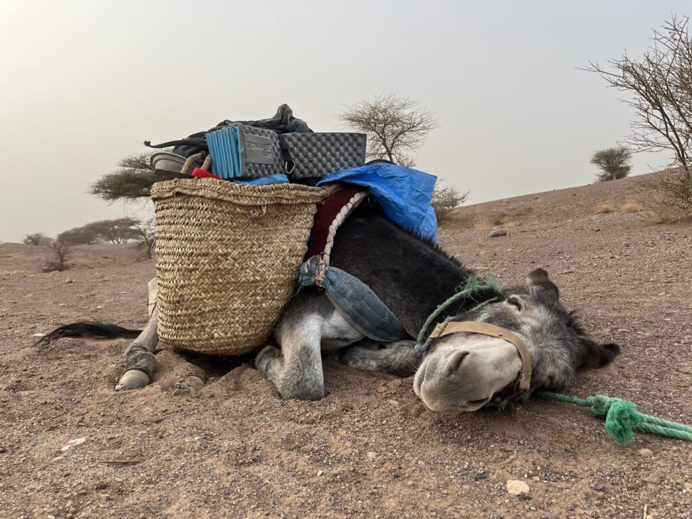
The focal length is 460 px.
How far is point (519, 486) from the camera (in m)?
1.428
